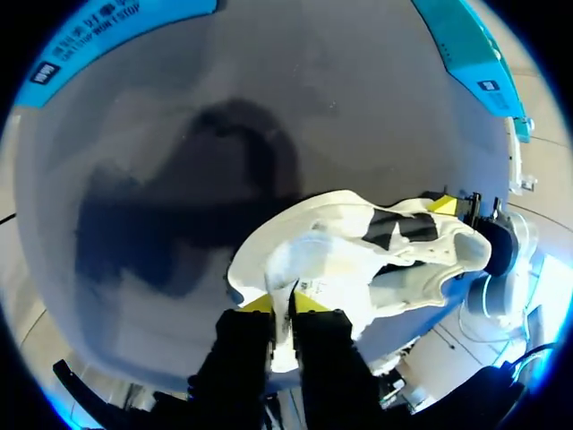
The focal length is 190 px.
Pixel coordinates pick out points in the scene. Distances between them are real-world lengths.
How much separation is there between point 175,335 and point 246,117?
11.22 inches

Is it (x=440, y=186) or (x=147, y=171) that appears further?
(x=440, y=186)

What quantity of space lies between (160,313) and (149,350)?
0.387 feet

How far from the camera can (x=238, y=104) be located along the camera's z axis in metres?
0.148

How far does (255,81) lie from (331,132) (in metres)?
0.091

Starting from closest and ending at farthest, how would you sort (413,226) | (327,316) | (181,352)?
(327,316)
(413,226)
(181,352)

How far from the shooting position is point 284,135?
6.46 inches

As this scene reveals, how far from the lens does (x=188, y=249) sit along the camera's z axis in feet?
0.565

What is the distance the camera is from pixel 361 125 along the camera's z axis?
0.175 metres

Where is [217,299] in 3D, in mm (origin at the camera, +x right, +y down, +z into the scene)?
(-78, 92, 193)

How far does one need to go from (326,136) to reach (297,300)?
150 millimetres

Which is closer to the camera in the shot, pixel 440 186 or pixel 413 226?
pixel 413 226

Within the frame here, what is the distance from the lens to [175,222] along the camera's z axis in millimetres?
163

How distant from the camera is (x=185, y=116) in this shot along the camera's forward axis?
0.141m

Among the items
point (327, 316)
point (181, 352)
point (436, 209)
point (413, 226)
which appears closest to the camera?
point (327, 316)

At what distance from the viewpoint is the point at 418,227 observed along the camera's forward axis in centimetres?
14.1

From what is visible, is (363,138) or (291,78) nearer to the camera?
(291,78)

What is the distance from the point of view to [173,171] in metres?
0.151

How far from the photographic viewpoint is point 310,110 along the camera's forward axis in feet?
0.532

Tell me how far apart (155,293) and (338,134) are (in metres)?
0.273

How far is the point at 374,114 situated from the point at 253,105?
0.439ft

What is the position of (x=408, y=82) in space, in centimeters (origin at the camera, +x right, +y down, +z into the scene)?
(17.3, -19.1, 17.0)

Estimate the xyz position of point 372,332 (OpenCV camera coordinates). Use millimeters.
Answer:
(158, 206, 273)
